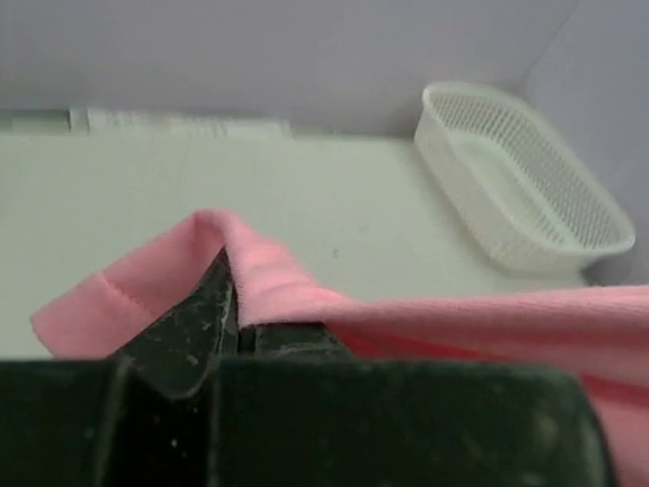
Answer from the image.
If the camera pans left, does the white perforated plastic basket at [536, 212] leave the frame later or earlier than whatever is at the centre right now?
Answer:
earlier
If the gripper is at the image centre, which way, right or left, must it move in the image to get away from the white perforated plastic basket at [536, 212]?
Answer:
left
